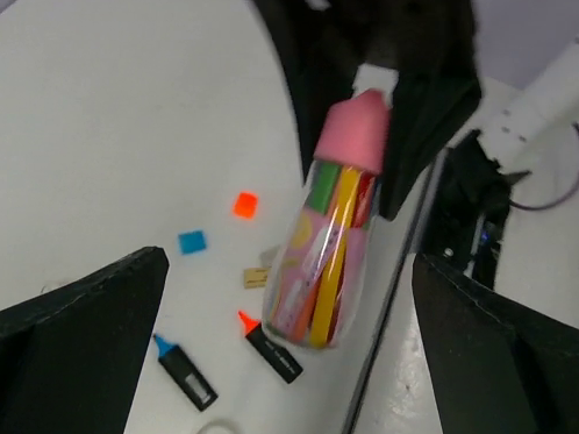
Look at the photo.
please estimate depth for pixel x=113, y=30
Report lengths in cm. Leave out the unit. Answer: 71.6
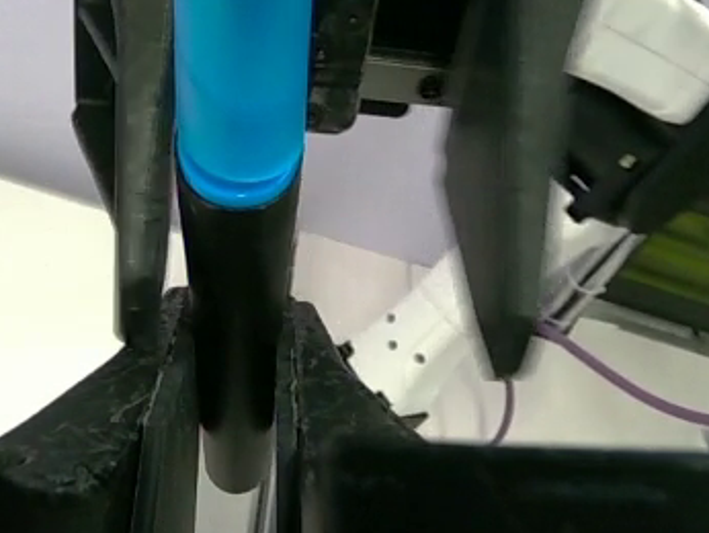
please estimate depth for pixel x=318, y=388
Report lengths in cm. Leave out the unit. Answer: 9.8
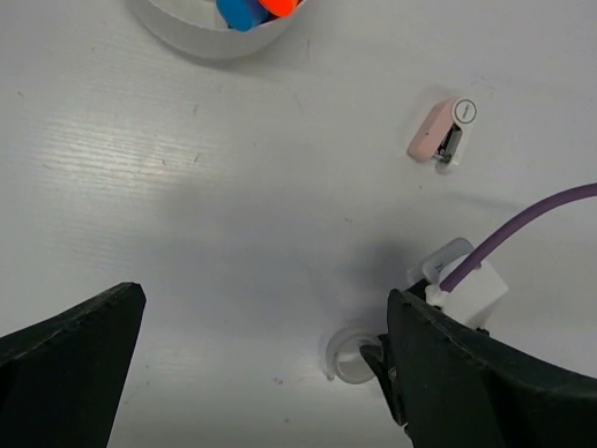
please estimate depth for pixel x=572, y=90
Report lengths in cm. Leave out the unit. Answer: 46.4
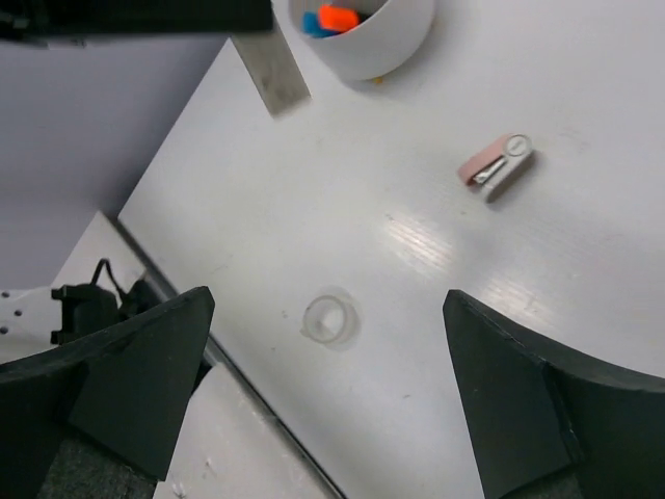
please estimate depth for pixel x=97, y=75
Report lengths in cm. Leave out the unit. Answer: 59.6
